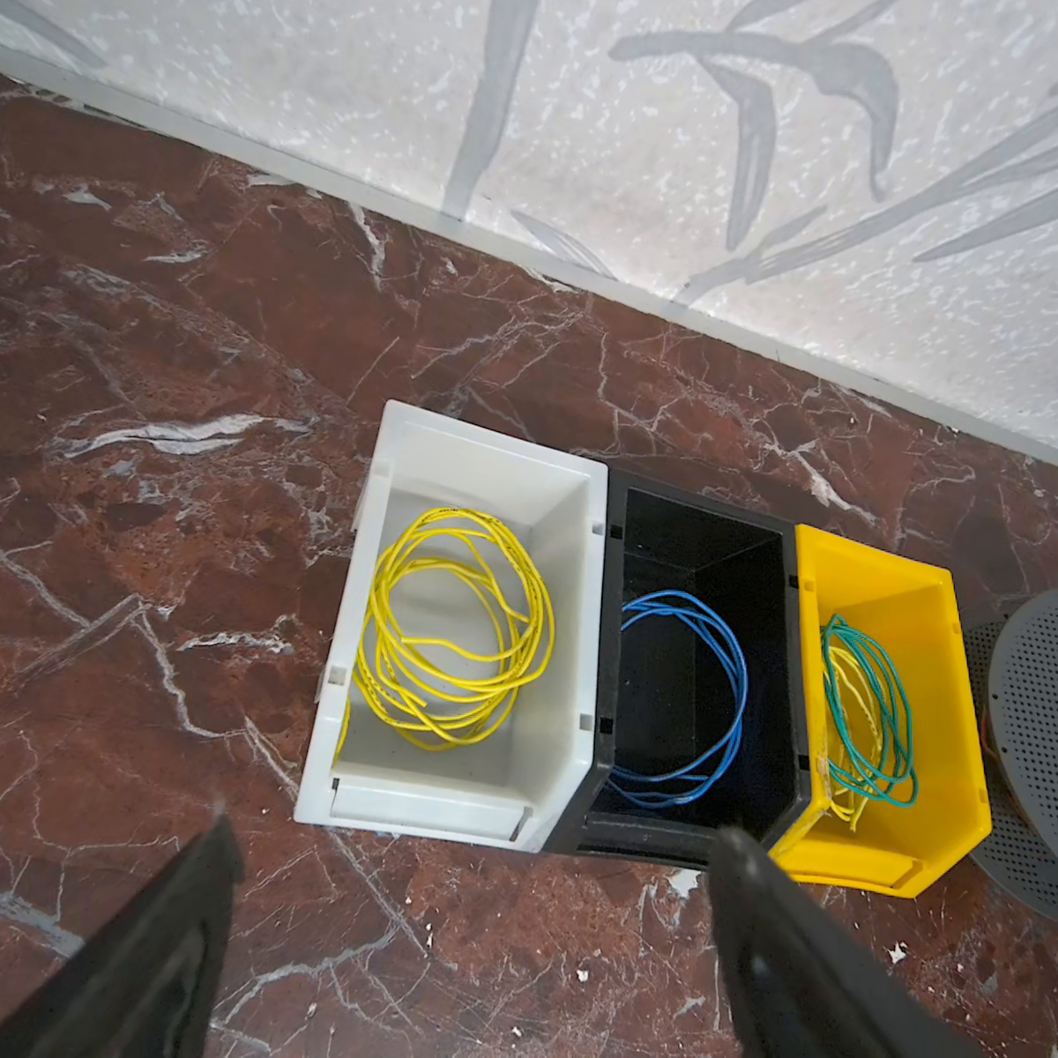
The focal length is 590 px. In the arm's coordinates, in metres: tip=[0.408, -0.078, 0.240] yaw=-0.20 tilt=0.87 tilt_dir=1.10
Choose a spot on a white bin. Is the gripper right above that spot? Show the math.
White bin: pixel (450, 810)
Going straight down, the gripper lands at: (331, 805)
Error right in the picture ~ 0.056 m
Error up in the picture ~ -0.003 m
Picture right, in the arm's axes = (cos(yaw), sin(yaw)) = (cos(-0.20), sin(-0.20)) = (0.980, -0.199)
Picture up, in the arm's axes = (-sin(yaw), cos(yaw)) = (0.199, 0.980)
Move = error right * picture right + error up * picture up = 0.056 * (0.980, -0.199) + (-0.003) * (0.199, 0.980) = (0.054, -0.014) m
New position = tip + move = (0.408, -0.078) + (0.054, -0.014) = (0.462, -0.092) m
Length of the move = sqrt(0.054**2 + (-0.014)**2) = 0.056 m
Lined up (within 0.02 m)? 0.056 >= 0.02, so no
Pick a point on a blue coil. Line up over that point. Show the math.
Blue coil: pixel (697, 697)
Going straight down, the gripper lands at: (331, 805)
Error right in the picture ~ 0.225 m
Error up in the picture ~ 0.052 m
Picture right, in the arm's axes = (cos(yaw), sin(yaw)) = (cos(-0.20), sin(-0.20)) = (0.980, -0.199)
Picture up, in the arm's axes = (-sin(yaw), cos(yaw)) = (0.199, 0.980)
Move = error right * picture right + error up * picture up = 0.225 * (0.980, -0.199) + 0.052 * (0.199, 0.980) = (0.231, 0.006) m
New position = tip + move = (0.408, -0.078) + (0.231, 0.006) = (0.639, -0.072) m
Length of the move = sqrt(0.231**2 + 0.006**2) = 0.231 m
Lined up before moving (within 0.02 m)? 0.231 >= 0.02, so no
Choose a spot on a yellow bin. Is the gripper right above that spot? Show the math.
Yellow bin: pixel (908, 853)
Going straight down, the gripper lands at: (331, 805)
Error right in the picture ~ 0.337 m
Error up in the picture ~ -0.031 m
Picture right, in the arm's axes = (cos(yaw), sin(yaw)) = (cos(-0.20), sin(-0.20)) = (0.980, -0.199)
Picture up, in the arm's axes = (-sin(yaw), cos(yaw)) = (0.199, 0.980)
Move = error right * picture right + error up * picture up = 0.337 * (0.980, -0.199) + (-0.031) * (0.199, 0.980) = (0.324, -0.097) m
New position = tip + move = (0.408, -0.078) + (0.324, -0.097) = (0.732, -0.175) m
Length of the move = sqrt(0.324**2 + (-0.097)**2) = 0.338 m
Lined up (within 0.02 m)? 0.338 >= 0.02, so no
